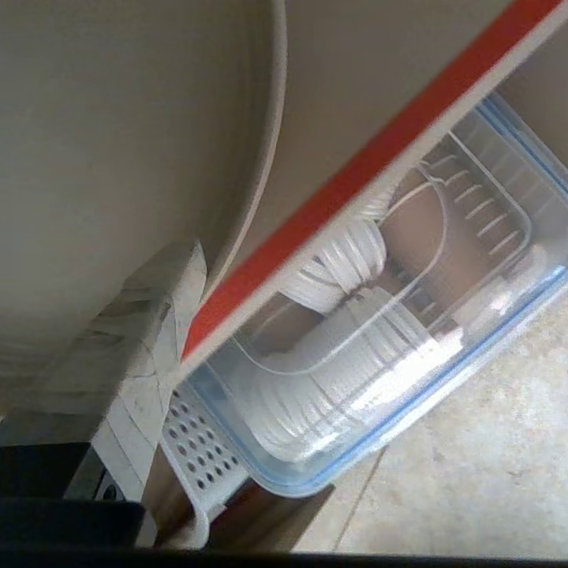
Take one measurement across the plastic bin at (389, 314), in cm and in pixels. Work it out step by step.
Actual span ≈ 30.3 cm
Edges: (235, 454), (558, 164)
Span in the image = √((558 − 235)² + (454 − 164)²) = 434 px
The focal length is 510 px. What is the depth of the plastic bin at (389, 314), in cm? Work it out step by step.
Distance = focal length × actual span ÷ span in the image = 510 × 30.3 ÷ 434 = 35.6 cm
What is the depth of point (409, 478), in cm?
65.9
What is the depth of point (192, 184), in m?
0.160
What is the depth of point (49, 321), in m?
0.169
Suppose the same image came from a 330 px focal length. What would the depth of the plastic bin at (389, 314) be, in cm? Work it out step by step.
Distance = focal length × actual span ÷ span in the image = 330 × 30.3 ÷ 434 = 23.0 cm
